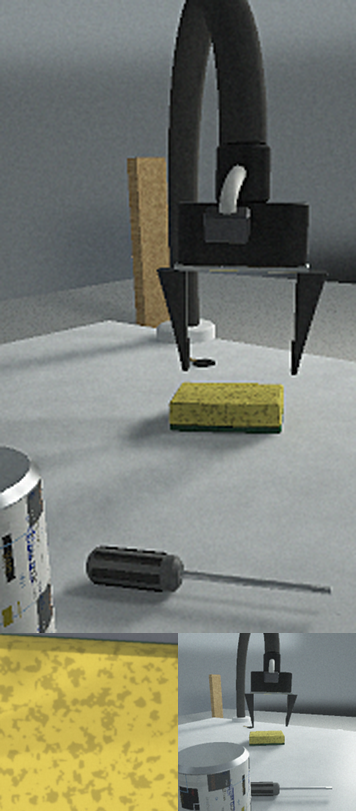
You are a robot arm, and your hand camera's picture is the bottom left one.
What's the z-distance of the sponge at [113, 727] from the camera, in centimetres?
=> Approx. 16.1 cm.
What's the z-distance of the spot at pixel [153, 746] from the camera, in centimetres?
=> Approx. 16.3 cm.
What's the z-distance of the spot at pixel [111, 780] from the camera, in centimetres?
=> Approx. 16.8 cm.
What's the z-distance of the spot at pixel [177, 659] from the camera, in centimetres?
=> Approx. 15.3 cm.
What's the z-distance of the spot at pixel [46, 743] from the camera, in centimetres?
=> Approx. 16.4 cm.
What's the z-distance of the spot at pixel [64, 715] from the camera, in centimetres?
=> Approx. 16.0 cm.
